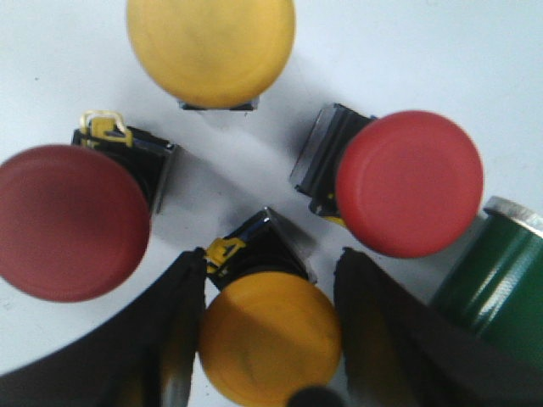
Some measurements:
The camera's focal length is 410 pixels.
If this photo were mirrored by mistake, on which side of the red button at [410, 178] would the round yellow-capped push button at [215, 52] appear, left or right?
A) left
B) right
-> B
Of the two ends of the x-interval covering the red button at [410, 178] and the yellow button at [270, 338], which, right or left, is set by the yellow button at [270, 338]?
A) right
B) left
-> B
In top-left-origin pixel coordinates, is the y of the round yellow-capped push button at [215, 52] minus the y of the red button at [410, 178] negative or positive?
A) negative
B) positive
-> A
